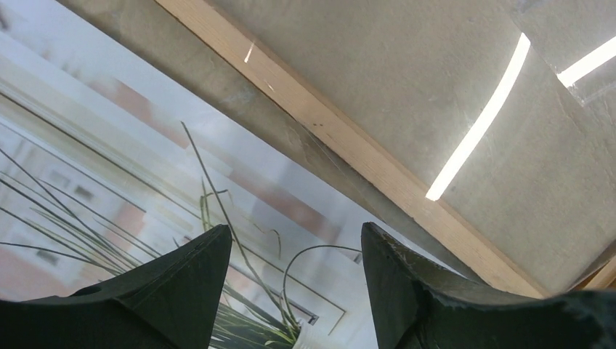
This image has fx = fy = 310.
Input: What depth does the camera see the spot at [567, 176] at?
Output: 18.2 centimeters
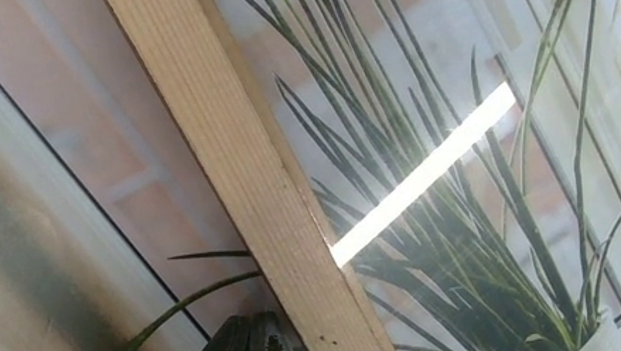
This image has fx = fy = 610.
Input: What depth does the camera see the spot at [586, 119] at?
Output: 16.4 centimeters
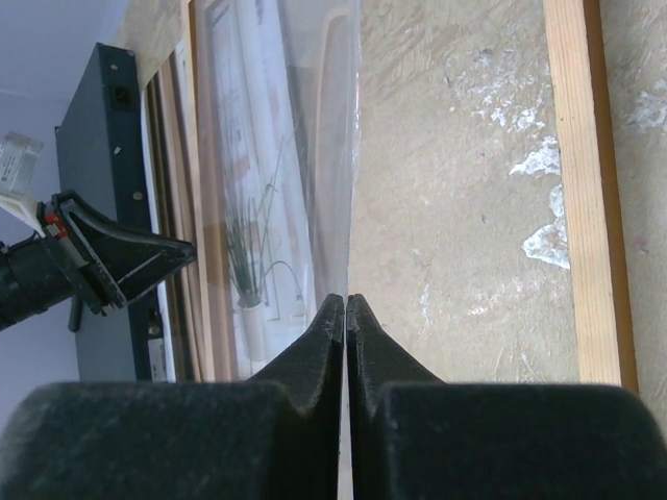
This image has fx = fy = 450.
Input: What depth does the camera see the spot at [196, 209] at?
Output: 46.1 centimeters
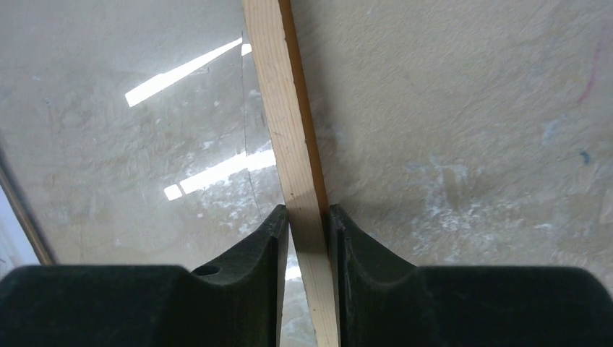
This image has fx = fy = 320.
Input: What depth does the camera see the spot at [193, 44] at?
Output: 15.0 centimeters
